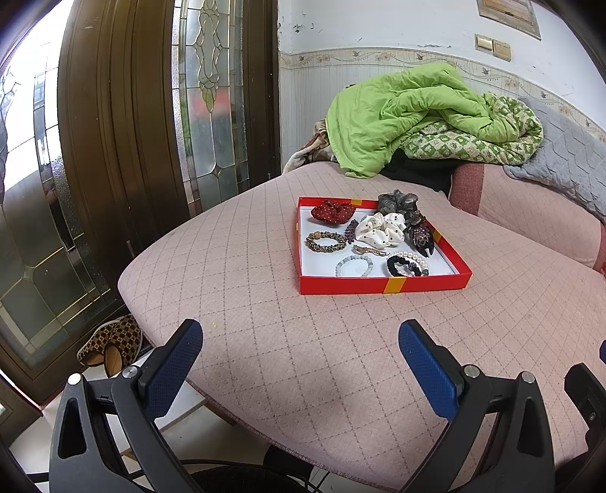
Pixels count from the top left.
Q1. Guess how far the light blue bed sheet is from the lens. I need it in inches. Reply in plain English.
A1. This photo doesn't show any light blue bed sheet.

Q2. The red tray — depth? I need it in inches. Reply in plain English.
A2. The distance from the camera to the red tray comes out to 11.2 inches.

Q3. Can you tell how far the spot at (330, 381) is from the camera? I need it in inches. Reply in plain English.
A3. Along the camera's viewing axis, the spot at (330, 381) is 7.9 inches out.

